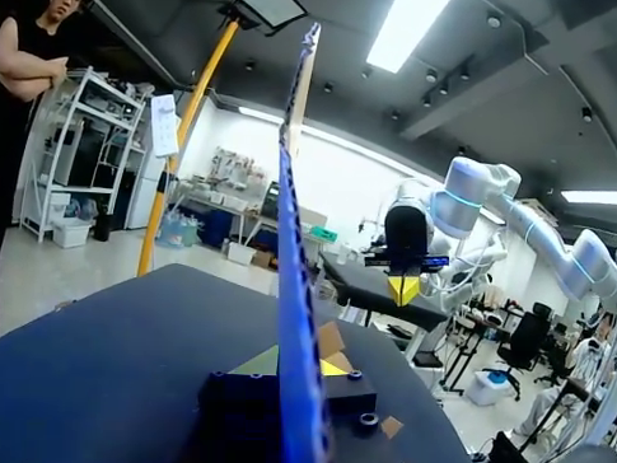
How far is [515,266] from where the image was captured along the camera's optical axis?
4798 millimetres

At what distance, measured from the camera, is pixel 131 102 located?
2475 mm

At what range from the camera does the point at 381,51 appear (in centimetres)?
175.2

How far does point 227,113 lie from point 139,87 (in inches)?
88.33

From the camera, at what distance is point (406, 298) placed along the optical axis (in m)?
0.319

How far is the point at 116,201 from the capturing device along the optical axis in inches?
116.75

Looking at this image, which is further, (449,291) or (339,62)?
(339,62)

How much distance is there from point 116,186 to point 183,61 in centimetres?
239.3

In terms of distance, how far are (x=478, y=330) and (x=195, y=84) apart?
550.3cm

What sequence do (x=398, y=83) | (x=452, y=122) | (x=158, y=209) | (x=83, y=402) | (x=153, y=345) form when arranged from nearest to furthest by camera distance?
(x=83, y=402) → (x=153, y=345) → (x=158, y=209) → (x=398, y=83) → (x=452, y=122)

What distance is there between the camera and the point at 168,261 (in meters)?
2.843

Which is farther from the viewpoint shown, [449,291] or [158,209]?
[449,291]

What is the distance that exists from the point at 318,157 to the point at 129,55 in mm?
3868

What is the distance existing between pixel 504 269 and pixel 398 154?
11.542 ft

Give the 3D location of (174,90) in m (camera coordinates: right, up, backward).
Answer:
(-2.443, 2.717, -4.121)

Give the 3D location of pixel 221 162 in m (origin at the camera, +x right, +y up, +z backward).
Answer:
(-1.623, 1.342, -4.817)

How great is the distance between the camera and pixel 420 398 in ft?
1.360

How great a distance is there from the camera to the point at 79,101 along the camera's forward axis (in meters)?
1.679

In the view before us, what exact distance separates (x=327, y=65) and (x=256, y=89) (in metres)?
1.471

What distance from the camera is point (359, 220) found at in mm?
4938

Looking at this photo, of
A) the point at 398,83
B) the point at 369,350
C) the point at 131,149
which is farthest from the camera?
the point at 398,83

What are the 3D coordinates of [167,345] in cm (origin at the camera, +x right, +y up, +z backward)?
(-20.8, -16.7, -33.2)

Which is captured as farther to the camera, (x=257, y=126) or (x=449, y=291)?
(x=257, y=126)
